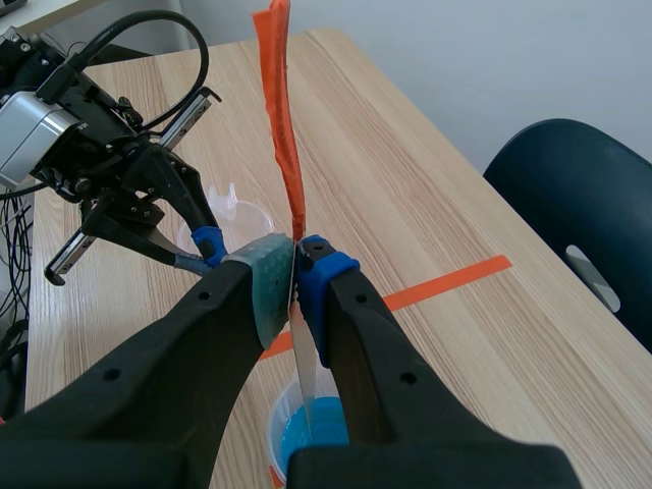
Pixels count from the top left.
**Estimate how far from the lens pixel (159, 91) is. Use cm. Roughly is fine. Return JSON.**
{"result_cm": 70}

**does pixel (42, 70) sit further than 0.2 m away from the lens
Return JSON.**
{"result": true}

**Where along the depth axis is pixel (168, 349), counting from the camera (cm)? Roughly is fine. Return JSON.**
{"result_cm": 7}

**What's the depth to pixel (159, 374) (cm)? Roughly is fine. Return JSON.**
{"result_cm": 7}

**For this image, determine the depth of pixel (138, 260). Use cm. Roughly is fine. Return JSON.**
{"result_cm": 48}

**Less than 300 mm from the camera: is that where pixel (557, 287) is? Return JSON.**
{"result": false}

